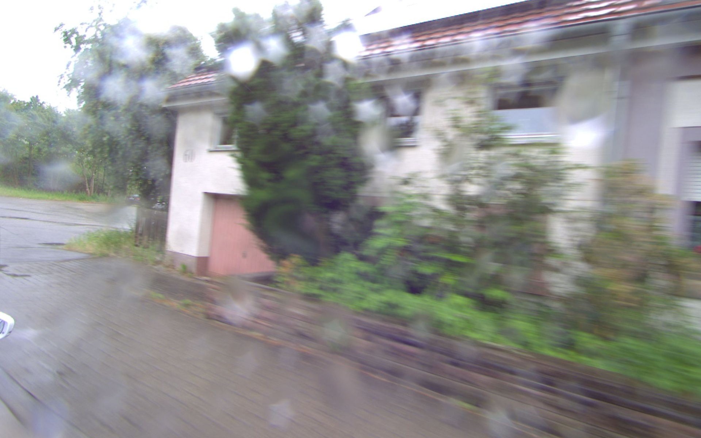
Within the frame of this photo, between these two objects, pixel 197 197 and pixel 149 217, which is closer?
pixel 197 197

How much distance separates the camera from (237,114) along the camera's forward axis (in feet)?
15.4

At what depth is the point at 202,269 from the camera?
28.1 feet

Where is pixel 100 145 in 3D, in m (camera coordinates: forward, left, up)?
(9.50, 6.62, 2.11)

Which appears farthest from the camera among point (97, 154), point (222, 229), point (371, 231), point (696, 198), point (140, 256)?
point (97, 154)

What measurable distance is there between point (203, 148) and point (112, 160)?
276 centimetres

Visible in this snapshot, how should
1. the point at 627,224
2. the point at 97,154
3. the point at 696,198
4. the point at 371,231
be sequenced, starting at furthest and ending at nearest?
the point at 97,154, the point at 371,231, the point at 696,198, the point at 627,224

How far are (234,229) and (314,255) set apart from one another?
389 cm

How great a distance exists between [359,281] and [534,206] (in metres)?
1.97

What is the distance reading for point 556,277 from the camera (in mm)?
4014

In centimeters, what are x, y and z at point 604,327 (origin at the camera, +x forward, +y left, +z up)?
(353, -247, -93)

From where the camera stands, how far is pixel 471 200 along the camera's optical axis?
422 cm

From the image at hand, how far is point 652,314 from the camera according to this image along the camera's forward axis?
2.94 metres

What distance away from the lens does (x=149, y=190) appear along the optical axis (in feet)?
34.6

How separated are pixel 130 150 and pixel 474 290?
395 inches

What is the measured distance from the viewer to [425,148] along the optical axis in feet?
18.6

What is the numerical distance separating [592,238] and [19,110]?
192 feet

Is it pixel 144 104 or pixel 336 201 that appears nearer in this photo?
pixel 336 201

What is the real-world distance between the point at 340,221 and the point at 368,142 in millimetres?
1847

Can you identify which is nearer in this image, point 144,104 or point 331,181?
point 331,181

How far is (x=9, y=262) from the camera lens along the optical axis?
22.0 ft

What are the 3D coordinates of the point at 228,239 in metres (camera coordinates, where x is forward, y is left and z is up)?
(8.33, 2.86, -0.24)

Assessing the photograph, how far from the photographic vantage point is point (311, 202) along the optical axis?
472 cm
